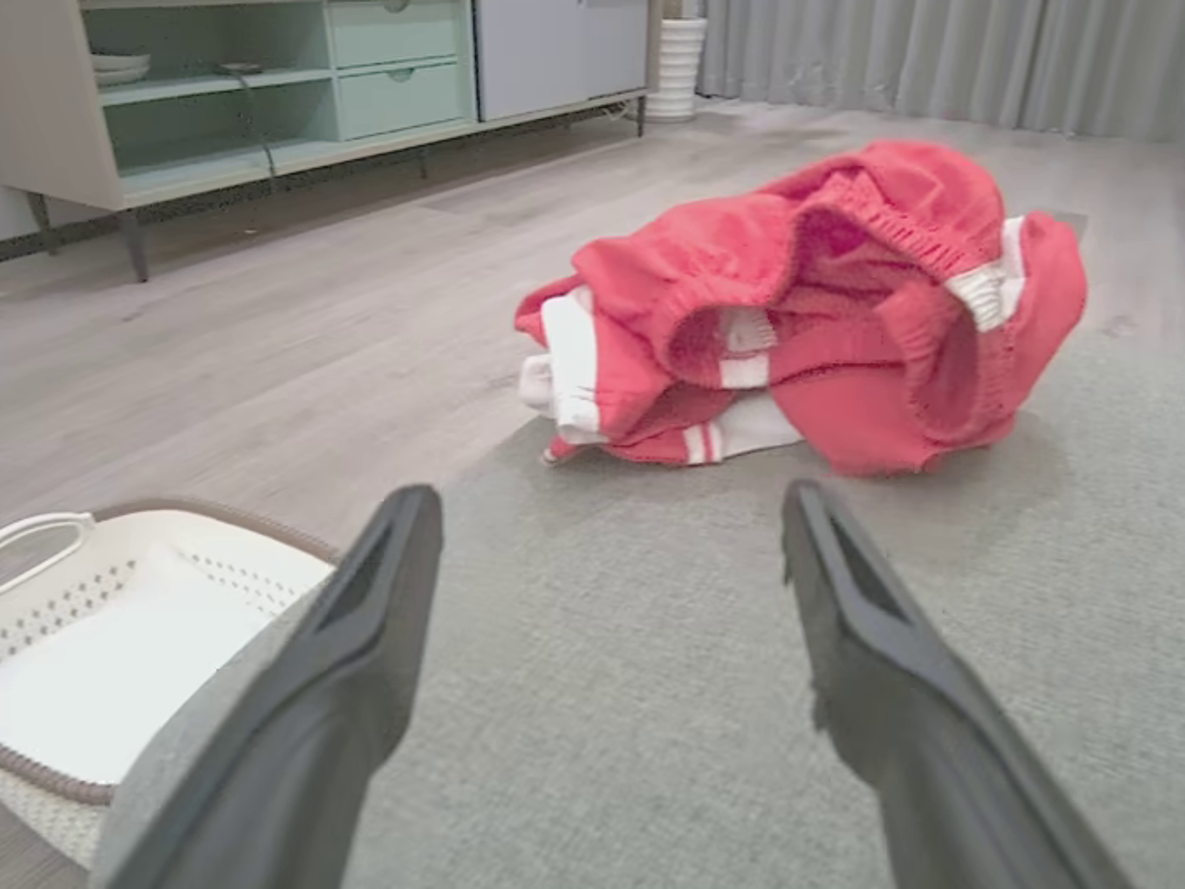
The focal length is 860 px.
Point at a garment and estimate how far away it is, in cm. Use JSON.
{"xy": [817, 301], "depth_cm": 32.6}
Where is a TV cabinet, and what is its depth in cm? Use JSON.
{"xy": [274, 70], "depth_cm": 178.2}
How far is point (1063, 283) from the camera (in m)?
0.315
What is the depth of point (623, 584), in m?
0.280
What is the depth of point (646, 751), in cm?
22.6
